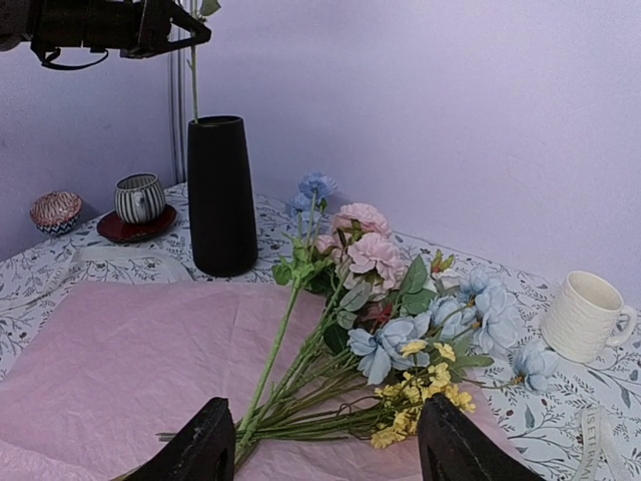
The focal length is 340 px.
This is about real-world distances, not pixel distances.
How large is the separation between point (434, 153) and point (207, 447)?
548 mm

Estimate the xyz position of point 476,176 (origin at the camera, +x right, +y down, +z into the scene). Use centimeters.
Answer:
(25.2, -10.1, 51.3)

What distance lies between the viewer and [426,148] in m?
0.540

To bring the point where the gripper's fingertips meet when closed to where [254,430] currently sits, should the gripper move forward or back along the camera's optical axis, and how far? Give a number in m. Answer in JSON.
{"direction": "forward", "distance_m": 0.151}

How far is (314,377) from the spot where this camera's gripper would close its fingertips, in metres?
0.227

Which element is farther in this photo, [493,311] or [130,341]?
[130,341]

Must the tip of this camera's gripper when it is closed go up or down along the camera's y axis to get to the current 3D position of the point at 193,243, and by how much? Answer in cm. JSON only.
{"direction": "up", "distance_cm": 4.6}

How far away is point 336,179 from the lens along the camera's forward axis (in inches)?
25.63

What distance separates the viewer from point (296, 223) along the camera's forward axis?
518 mm

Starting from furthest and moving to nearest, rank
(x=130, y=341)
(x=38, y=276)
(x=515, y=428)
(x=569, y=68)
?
(x=38, y=276) → (x=569, y=68) → (x=130, y=341) → (x=515, y=428)

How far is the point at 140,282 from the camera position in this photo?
44.0 cm

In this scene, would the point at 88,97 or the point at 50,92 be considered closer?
the point at 50,92

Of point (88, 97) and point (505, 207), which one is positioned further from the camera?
point (88, 97)

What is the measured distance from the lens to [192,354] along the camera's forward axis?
33.5 cm

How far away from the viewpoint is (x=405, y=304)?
1.196 ft

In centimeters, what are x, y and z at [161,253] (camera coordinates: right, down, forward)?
(-26.2, 2.4, 51.5)

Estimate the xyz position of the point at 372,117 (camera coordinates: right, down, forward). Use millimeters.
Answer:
(87, -210, 565)

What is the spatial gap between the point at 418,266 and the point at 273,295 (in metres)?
0.185

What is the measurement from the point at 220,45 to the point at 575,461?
91.4cm

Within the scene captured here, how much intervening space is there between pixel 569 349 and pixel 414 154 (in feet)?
1.274

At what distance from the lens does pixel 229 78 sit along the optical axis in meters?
0.679

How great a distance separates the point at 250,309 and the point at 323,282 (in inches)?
3.88

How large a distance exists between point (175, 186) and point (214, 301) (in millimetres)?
484

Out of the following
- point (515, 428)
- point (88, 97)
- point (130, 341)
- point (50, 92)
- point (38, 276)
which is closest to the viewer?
point (515, 428)

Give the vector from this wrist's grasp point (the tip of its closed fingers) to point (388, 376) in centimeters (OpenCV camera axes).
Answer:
(5.7, 6.9, 18.8)

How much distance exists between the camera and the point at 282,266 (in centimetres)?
46.1

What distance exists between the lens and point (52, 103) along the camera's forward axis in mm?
496
